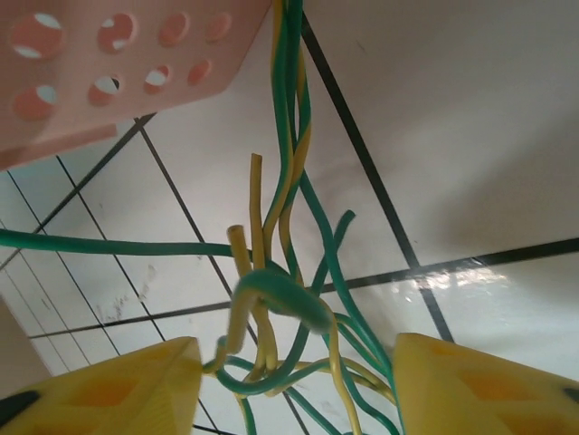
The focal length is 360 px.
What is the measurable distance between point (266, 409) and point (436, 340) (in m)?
0.158

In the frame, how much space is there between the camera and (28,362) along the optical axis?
0.570 metres

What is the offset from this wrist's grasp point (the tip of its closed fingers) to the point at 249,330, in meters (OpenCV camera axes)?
(-0.023, 0.023, 0.094)

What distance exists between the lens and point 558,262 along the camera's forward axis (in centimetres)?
9.3

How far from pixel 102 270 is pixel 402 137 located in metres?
0.245

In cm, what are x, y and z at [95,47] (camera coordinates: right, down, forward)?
(-4.0, -3.5, 7.2)

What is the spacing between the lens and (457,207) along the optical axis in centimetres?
10.2

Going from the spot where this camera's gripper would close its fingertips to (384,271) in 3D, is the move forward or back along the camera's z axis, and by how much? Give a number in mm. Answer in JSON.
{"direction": "forward", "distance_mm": 32}

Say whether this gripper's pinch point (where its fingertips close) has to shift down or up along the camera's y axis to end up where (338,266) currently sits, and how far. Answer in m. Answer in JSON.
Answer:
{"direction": "up", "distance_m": 0.018}

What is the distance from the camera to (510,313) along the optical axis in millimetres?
106

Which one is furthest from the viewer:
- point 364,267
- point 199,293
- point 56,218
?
point 56,218

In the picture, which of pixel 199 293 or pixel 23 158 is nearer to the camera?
pixel 23 158

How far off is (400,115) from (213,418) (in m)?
0.250

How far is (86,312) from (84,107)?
30.0 centimetres

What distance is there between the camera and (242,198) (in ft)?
0.495

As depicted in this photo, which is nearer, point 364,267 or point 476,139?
point 476,139

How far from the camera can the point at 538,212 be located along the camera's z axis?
0.299 ft

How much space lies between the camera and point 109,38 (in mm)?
73

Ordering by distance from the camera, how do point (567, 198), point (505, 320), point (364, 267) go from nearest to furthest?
point (567, 198), point (505, 320), point (364, 267)

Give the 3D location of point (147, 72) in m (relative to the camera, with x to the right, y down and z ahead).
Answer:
(-0.036, -0.038, 0.091)

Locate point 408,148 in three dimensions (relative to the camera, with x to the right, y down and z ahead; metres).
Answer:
(0.035, -0.021, 0.104)

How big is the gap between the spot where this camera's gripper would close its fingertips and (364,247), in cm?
4.8

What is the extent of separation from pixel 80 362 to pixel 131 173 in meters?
0.328

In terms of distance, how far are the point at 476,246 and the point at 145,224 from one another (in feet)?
0.558

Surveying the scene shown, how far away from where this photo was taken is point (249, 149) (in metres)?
0.138

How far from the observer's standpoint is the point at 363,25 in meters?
0.097

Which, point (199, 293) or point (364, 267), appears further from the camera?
point (199, 293)
